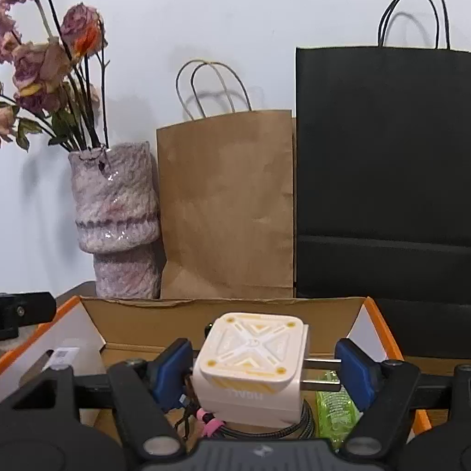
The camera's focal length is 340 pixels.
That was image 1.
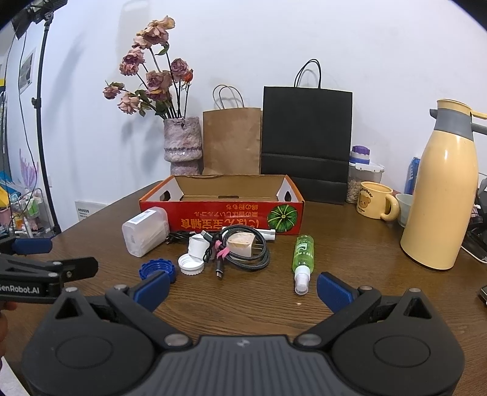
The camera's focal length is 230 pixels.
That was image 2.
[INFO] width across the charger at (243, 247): 4.1 centimeters.
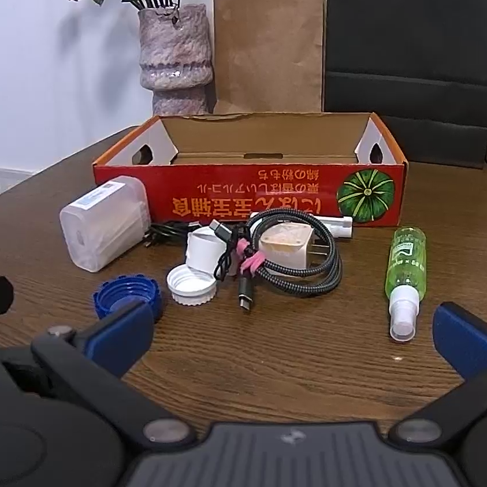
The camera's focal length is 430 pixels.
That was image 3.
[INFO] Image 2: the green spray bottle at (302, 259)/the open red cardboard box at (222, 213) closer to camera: The green spray bottle.
